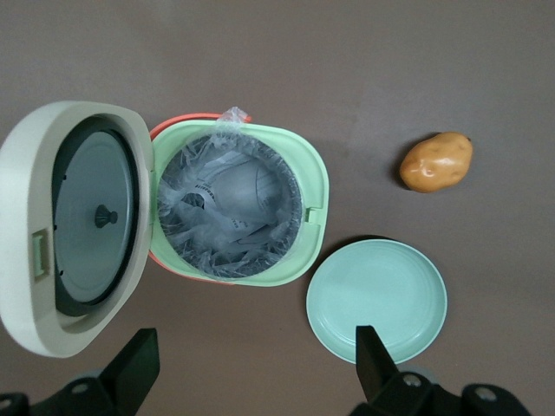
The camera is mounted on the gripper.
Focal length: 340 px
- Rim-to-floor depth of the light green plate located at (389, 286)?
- 0.7 in
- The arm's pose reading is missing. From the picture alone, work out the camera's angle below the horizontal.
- 78°
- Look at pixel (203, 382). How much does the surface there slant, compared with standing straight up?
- 90°
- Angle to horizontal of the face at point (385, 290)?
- 2°
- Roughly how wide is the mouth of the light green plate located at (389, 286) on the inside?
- 7.5 in
